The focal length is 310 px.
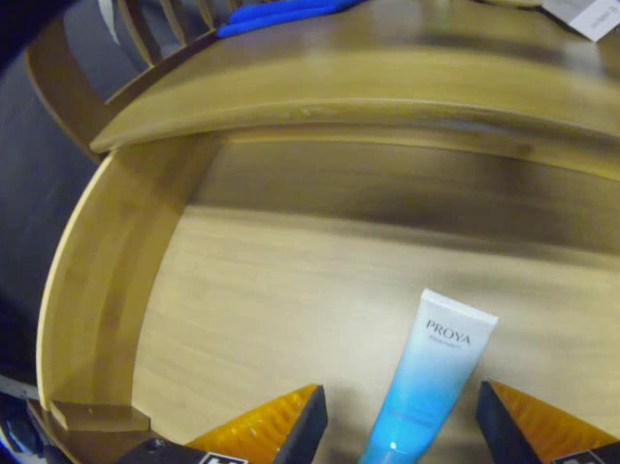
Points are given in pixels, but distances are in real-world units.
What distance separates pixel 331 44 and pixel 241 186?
0.522ft

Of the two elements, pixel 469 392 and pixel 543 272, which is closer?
pixel 469 392

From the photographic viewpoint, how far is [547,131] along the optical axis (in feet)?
0.279

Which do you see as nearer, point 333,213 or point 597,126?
point 597,126

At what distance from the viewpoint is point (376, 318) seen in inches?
7.06

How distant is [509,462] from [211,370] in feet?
0.630

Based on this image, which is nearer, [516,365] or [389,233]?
[516,365]

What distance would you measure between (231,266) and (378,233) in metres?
0.114

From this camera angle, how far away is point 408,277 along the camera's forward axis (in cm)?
18.7

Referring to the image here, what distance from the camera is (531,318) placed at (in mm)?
144

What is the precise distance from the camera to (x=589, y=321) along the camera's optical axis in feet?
0.416

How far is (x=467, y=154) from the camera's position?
0.225 metres

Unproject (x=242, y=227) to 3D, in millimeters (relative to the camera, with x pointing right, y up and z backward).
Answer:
(-56, 6, -253)

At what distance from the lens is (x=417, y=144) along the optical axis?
24.1cm

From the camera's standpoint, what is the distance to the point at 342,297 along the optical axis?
0.194 m

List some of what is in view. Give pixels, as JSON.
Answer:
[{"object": "white-to-blue tube", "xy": [427, 384]}, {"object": "wooden drawer", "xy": [95, 292]}, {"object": "saucer", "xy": [510, 2]}]

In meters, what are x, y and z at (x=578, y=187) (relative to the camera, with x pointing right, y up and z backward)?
(0.206, 0.050, -0.178)

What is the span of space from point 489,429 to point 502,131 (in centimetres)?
14.8
